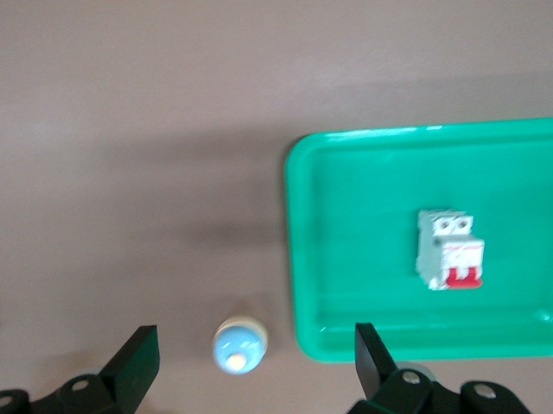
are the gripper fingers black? yes, both of the fingers at the bottom edge are black.
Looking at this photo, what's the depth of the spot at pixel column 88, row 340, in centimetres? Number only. 42.9
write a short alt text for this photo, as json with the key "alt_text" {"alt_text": "a robot gripper over a table with a green tray holding a circuit breaker, and a small blue and white round object beside the tray"}
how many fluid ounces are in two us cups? 16 fluid ounces
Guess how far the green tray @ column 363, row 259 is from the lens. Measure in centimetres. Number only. 38.4
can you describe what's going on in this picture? a black gripper is hovering over a plain brownish-grey surface. on the right there's a green tray with a small white and red circuit breaker in it, and a little round blue object with a white center sits on the surface to the left of the tray.
